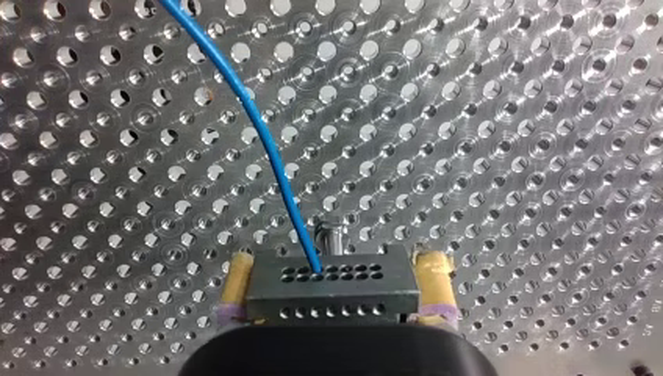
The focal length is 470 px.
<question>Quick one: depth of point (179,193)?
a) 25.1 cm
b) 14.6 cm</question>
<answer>a</answer>
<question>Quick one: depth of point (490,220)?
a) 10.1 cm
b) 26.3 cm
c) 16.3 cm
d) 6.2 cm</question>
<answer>b</answer>
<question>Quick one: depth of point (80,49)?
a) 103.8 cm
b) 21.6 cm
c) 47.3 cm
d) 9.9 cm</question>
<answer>b</answer>
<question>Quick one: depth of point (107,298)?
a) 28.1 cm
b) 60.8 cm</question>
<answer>a</answer>
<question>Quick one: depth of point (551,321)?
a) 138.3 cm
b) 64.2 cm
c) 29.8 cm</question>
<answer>c</answer>
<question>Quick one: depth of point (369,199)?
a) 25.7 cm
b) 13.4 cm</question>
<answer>a</answer>
